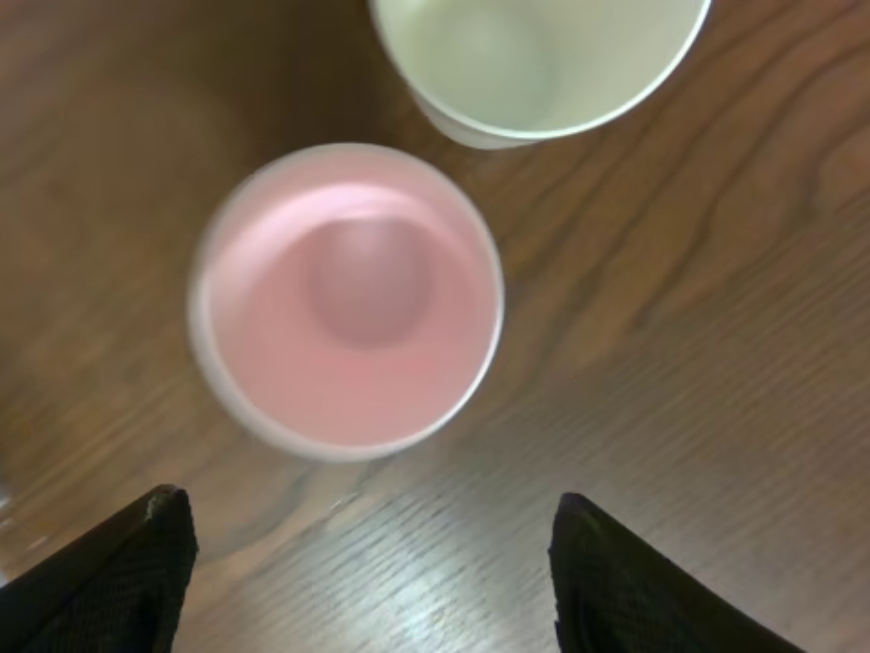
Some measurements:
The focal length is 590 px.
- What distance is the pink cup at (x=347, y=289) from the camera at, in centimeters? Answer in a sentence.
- From the viewpoint of this photo, the pink cup at (x=347, y=289) is 22.8 cm away.
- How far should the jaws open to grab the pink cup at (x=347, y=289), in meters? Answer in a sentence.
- A gripper closing on the pink cup at (x=347, y=289) needs an opening of about 0.076 m.
